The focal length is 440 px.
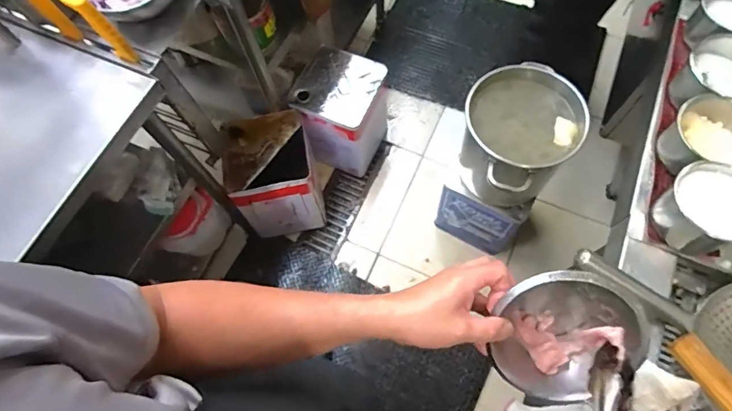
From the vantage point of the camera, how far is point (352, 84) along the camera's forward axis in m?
1.38

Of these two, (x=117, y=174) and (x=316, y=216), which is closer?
(x=117, y=174)

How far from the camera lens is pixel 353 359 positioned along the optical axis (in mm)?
1482

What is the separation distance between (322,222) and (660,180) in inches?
41.95

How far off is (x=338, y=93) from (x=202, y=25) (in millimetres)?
423

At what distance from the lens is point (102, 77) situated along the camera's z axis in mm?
786

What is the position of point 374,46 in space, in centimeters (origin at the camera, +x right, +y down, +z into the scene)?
(3.8, -69.1, 189.2)

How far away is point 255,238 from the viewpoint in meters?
1.62

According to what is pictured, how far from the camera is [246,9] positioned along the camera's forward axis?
108.2cm

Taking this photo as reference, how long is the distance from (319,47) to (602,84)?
1053 mm

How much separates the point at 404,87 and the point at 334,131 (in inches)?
21.20

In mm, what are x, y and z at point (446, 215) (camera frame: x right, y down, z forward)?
(265, 32, 1459)

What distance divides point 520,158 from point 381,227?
0.73 meters

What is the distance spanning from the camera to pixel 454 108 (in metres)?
1.75

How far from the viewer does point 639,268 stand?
69.3cm

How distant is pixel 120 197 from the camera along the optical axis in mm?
1091

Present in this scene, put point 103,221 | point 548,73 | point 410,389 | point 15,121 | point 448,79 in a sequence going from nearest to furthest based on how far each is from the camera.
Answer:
point 15,121 → point 548,73 → point 103,221 → point 410,389 → point 448,79

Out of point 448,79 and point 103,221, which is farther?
point 448,79

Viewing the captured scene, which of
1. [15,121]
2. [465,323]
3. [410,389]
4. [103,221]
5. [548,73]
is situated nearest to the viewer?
[465,323]

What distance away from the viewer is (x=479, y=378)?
4.632 feet

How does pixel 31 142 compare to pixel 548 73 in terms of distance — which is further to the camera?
pixel 548 73

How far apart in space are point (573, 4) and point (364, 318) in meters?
1.06

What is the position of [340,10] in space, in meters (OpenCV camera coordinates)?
(-0.087, -0.666, 1.486)
